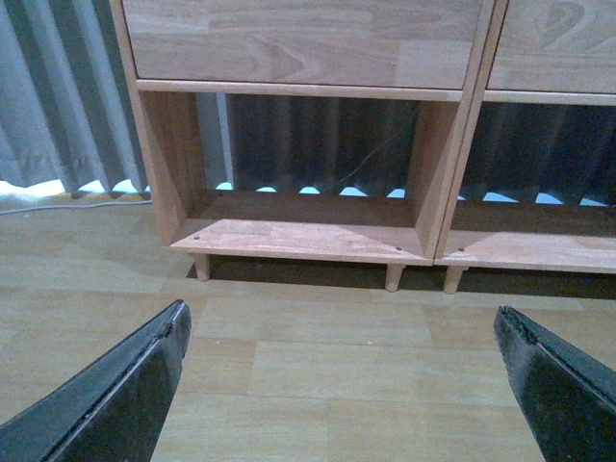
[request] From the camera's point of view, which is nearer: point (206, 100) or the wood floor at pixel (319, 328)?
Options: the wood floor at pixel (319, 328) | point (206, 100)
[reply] the wood floor at pixel (319, 328)
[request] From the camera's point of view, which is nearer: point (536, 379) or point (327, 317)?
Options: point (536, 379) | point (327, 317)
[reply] point (536, 379)
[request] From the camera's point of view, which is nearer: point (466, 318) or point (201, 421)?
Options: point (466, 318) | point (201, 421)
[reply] point (201, 421)
